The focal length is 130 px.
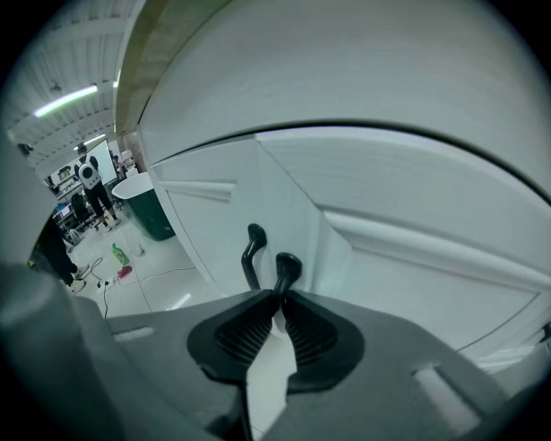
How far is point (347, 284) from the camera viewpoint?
82 mm

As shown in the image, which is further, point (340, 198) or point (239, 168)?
point (239, 168)

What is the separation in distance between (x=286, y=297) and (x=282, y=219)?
0.209 ft

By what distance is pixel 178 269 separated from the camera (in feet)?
2.64

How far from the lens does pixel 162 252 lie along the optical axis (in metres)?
0.97

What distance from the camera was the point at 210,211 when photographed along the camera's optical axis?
142 millimetres

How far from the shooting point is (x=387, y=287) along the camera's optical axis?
0.215 ft

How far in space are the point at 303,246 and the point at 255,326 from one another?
0.07 meters

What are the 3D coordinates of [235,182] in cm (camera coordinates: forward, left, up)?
(9.4, 2.9, 2.8)

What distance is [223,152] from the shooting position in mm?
84

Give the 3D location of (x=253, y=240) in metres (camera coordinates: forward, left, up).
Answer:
(0.116, 0.019, -0.018)

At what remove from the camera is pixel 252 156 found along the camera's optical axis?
0.07 meters

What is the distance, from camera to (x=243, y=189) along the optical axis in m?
0.09

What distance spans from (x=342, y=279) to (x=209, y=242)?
18.7 centimetres

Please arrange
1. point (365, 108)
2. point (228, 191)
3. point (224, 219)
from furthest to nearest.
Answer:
1. point (224, 219)
2. point (228, 191)
3. point (365, 108)

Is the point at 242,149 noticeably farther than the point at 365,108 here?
Yes

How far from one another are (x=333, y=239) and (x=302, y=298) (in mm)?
51

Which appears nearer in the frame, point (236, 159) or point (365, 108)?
point (365, 108)

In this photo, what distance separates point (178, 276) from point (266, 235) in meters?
0.97

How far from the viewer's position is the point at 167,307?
0.57 m

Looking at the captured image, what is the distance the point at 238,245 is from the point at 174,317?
90 millimetres

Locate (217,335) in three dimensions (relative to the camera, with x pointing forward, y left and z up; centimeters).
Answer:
(4.9, 2.8, -5.4)

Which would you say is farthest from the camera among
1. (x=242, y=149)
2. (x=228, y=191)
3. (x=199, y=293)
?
(x=199, y=293)
